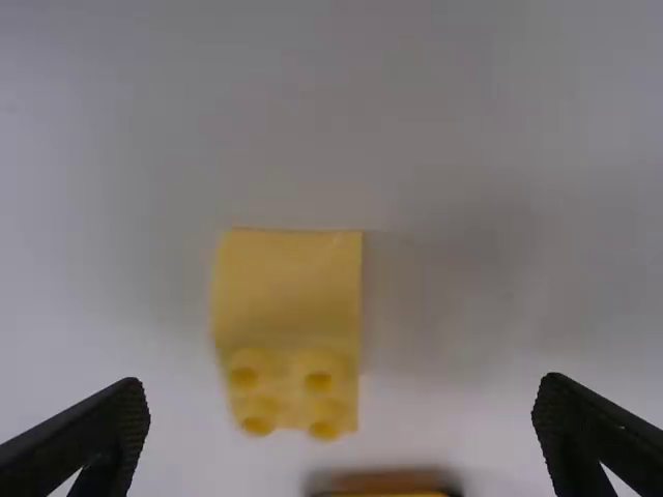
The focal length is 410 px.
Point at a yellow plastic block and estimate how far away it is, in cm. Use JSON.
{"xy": [286, 294], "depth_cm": 8.5}
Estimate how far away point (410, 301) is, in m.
0.104
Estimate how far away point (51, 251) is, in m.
0.105
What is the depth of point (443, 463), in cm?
14.0
